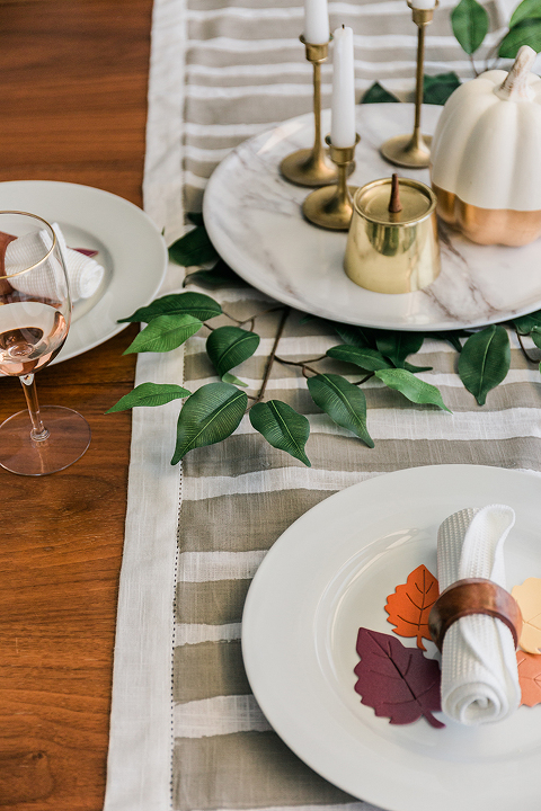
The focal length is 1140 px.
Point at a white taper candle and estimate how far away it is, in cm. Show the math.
Position in the image: (343, 89)
Edge pixels: (342, 146), (343, 26)
Span in the image = √((343 - 342)² + (146 - 26)²) = 120 px
Real span ≈ 10.1 cm
Depth = focal length × real span / span in the image = 1140 × 10.1 / 120 = 96.0 cm
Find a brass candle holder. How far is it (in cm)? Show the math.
Position in the image: (317, 154)
Edge pixels: (309, 185), (318, 45)
Span in the image = √((318 - 309)² + (185 - 45)²) = 140 px
Real span ≈ 13.5 cm
Depth = focal length × real span / span in the image = 1140 × 13.5 / 140 = 109.9 cm
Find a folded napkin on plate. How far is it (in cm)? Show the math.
Position in the image: (476, 633)
Edge pixels: (473, 509), (480, 723)
Span in the image = √((480 - 473)² + (723 - 509)²) = 214 px
Real span ≈ 12.0 cm
Depth = focal length × real span / span in the image = 1140 × 12.0 / 214 = 63.9 cm
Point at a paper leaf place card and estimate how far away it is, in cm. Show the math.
Position in the image: (413, 605)
Edge pixels: (406, 635), (422, 563)
Span in the image = √((422 - 406)² + (635 - 563)²) = 74 px
Real span ≈ 4.6 cm
Depth = focal length × real span / span in the image = 1140 × 4.6 / 74 = 70.9 cm
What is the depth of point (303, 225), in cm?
102.9
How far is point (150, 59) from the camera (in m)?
1.34
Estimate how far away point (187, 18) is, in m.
1.40
